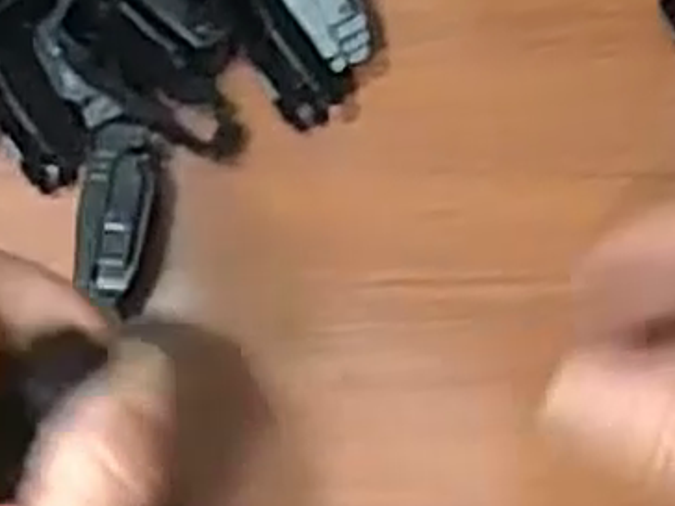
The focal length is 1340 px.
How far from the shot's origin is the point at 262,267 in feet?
1.165

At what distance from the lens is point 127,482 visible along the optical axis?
0.250m

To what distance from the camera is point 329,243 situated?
35.7cm

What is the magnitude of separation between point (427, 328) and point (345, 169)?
51 millimetres

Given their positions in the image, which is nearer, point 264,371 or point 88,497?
point 88,497

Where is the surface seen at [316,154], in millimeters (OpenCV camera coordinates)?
(-6, -27, 366)

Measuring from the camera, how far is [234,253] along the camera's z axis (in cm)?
35.7

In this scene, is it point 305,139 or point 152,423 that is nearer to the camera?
point 152,423

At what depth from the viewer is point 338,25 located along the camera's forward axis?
0.356 metres

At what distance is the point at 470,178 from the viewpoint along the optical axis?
0.358 meters

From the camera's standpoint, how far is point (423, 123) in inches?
14.39

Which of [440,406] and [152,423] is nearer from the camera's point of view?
[152,423]

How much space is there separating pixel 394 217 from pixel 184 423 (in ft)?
0.254

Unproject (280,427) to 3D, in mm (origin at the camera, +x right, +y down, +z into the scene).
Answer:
(-15, 45, 342)

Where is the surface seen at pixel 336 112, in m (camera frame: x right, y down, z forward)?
(0.000, -0.038, 0.367)

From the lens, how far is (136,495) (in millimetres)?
251

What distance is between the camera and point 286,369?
1.136 ft

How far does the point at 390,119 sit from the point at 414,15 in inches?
1.23

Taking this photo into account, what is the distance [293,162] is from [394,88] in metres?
0.034

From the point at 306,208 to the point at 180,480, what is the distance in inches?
3.16

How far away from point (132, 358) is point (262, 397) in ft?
0.267
